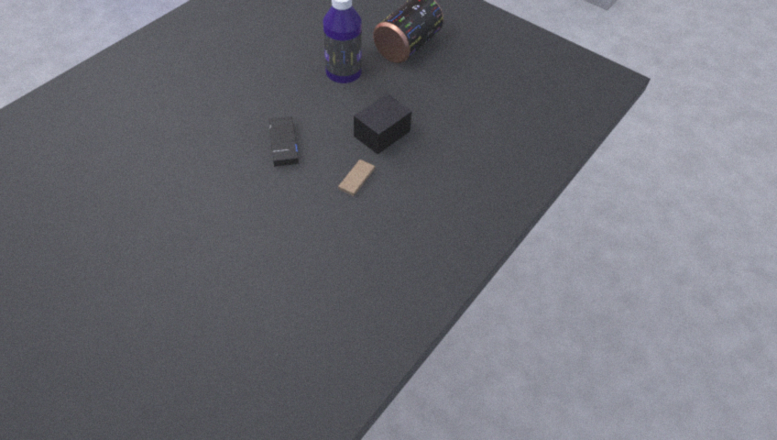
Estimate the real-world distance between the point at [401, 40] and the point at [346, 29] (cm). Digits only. 10.6
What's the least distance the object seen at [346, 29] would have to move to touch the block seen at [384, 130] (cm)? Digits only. 9.3
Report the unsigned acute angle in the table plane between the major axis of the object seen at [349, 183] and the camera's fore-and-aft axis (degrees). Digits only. 26
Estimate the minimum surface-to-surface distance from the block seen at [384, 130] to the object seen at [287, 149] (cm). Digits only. 8.8
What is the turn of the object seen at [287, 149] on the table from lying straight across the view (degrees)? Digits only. 79
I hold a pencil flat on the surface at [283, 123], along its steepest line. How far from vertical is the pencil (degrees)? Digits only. 90
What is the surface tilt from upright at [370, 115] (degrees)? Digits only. 90
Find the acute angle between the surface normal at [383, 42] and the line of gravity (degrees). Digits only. 90
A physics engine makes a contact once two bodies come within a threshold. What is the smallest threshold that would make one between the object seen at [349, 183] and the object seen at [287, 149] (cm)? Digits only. 7.5
